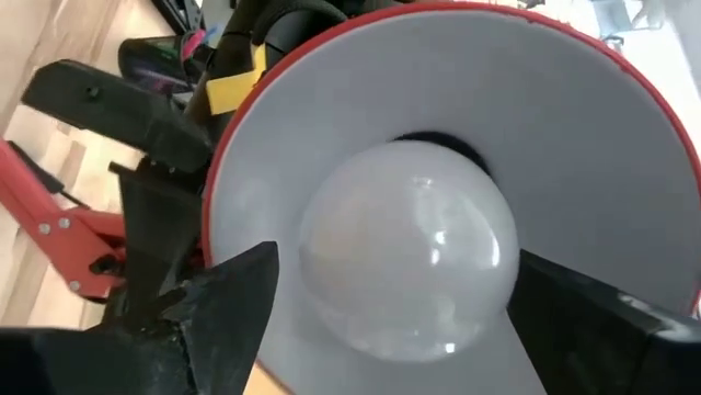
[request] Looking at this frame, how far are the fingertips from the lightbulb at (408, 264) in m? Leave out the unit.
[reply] 0.022
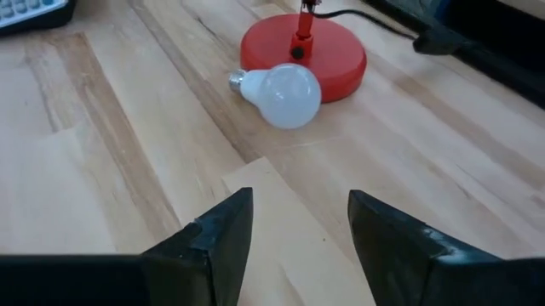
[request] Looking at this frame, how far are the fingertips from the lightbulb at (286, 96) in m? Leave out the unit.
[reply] 0.143
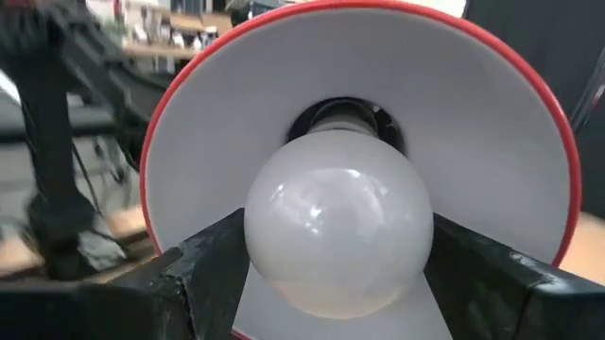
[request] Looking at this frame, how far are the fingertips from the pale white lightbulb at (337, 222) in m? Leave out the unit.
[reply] 0.031
